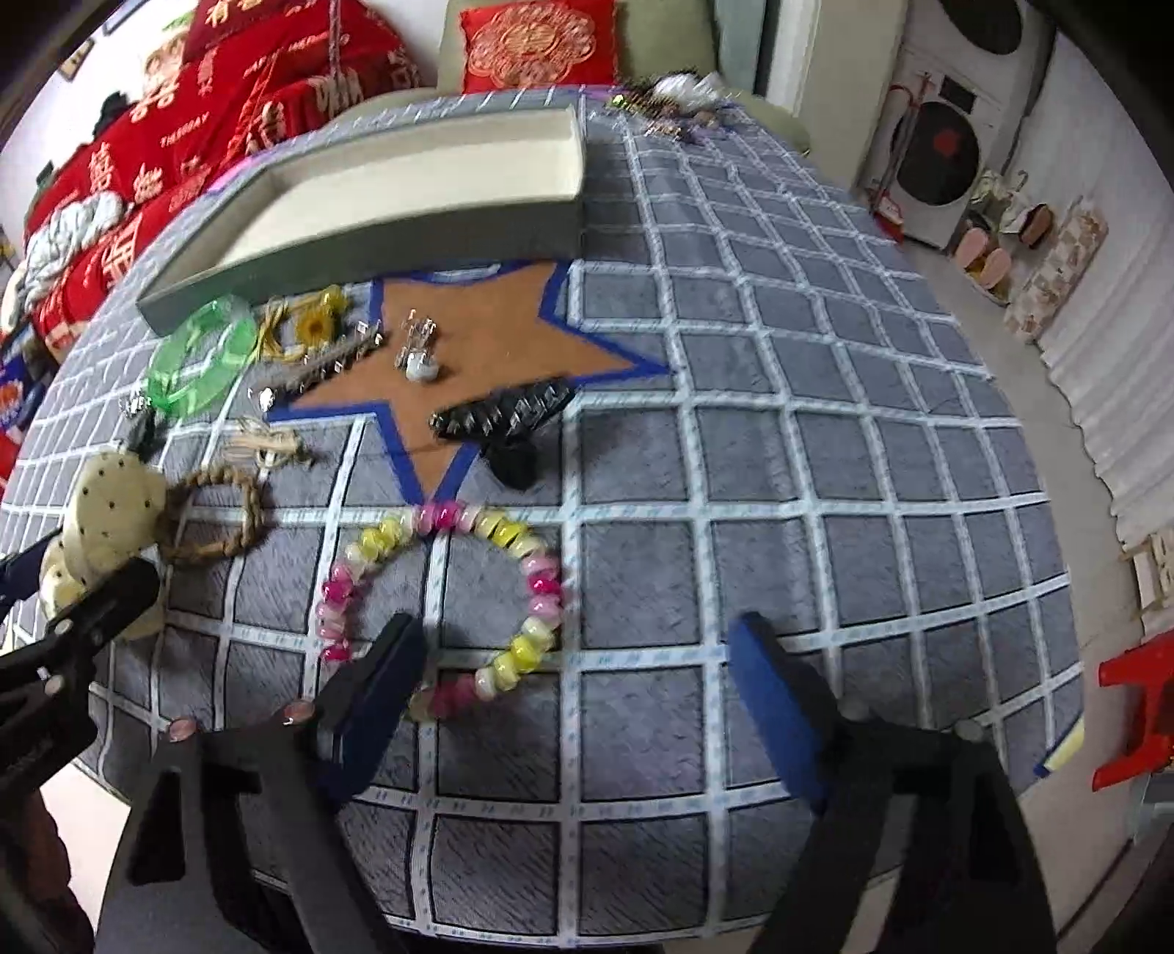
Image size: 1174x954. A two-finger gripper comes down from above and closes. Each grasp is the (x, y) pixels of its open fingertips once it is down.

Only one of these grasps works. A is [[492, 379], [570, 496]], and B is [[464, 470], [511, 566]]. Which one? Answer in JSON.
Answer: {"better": "A", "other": "finger_hits_object"}

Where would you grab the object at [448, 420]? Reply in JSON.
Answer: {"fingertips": [[420, 478], [599, 408]]}

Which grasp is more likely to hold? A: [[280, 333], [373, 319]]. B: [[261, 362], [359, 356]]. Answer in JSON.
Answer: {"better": "A", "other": "slips"}

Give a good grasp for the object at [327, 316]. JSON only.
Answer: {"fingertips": [[280, 329], [377, 318]]}

